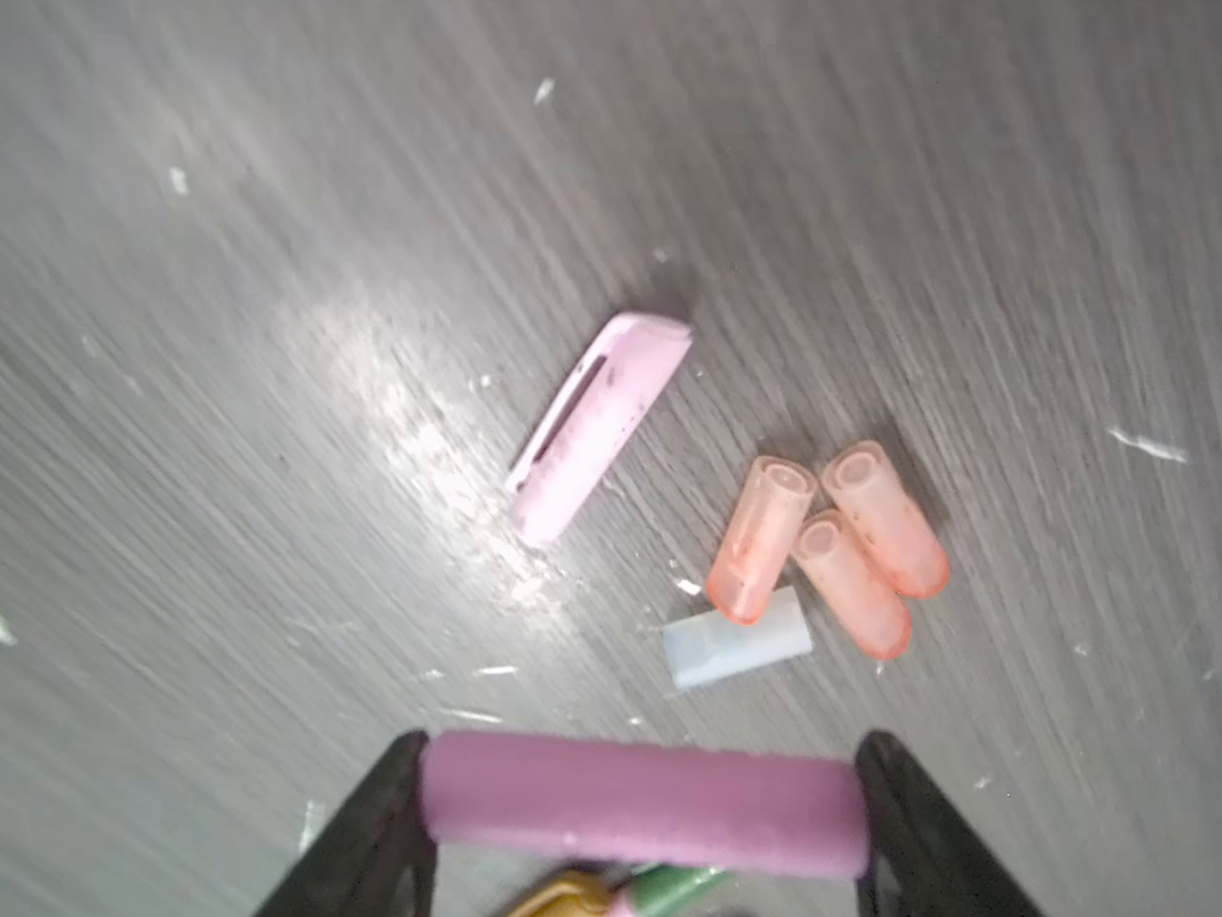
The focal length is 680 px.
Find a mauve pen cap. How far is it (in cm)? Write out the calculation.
Location: (640, 812)
Endpoints: (420, 786), (865, 822)
Size in the image = sqrt((865 - 420)^2 + (822 - 786)^2) = 446 px
Real size ≈ 5.5 cm
Depth = focal length * real size / size in the image = 680 * 5.5 / 446 = 8.4 cm
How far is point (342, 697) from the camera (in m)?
0.188
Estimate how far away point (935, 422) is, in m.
0.160
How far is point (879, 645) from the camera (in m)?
0.170
